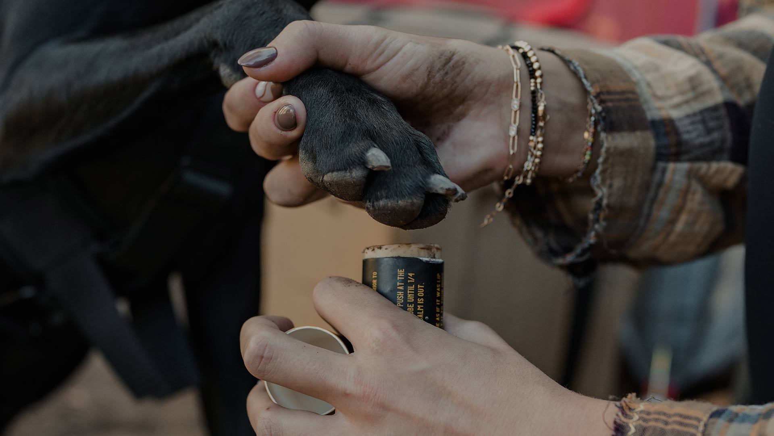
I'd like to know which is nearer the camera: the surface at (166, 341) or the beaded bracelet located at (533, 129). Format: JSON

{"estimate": "beaded bracelet located at (533, 129)"}

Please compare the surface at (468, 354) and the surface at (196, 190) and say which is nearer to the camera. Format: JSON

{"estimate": "surface at (468, 354)"}

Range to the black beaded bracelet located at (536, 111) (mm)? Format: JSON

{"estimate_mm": 382}

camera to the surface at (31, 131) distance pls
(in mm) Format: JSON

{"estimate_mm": 432}

